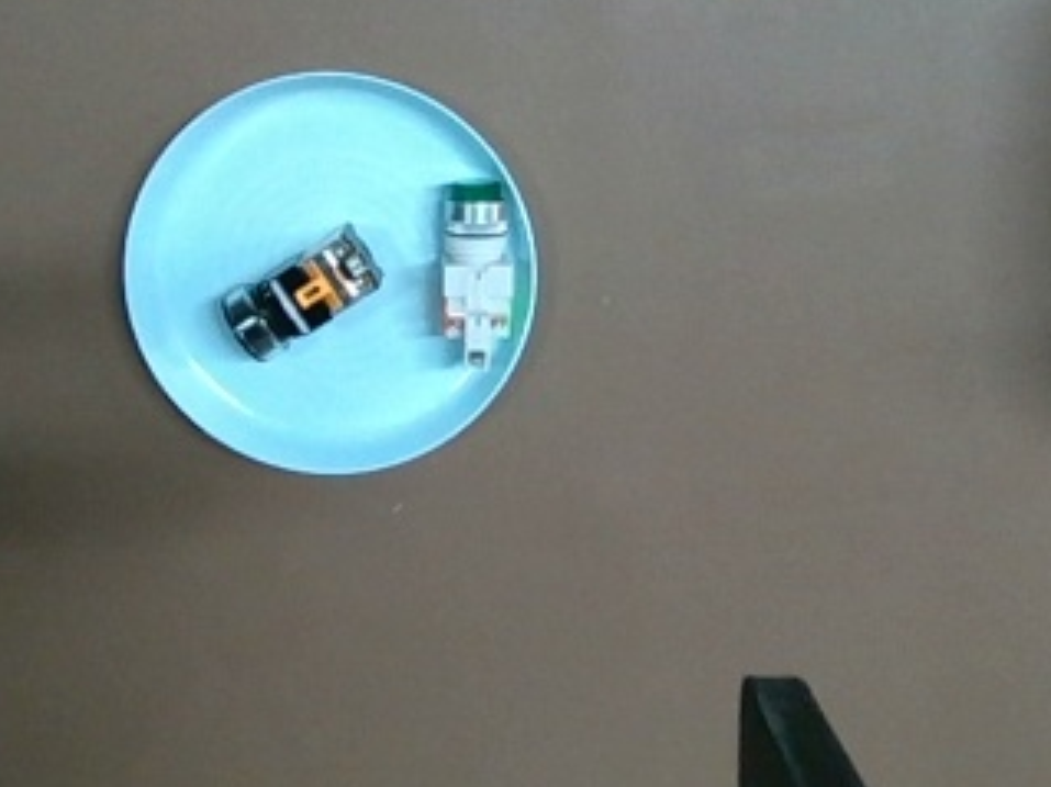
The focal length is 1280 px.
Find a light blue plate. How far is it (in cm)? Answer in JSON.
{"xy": [298, 156], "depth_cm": 57.7}
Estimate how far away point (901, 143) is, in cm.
58.3
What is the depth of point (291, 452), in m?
0.592
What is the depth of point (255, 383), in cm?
59.4
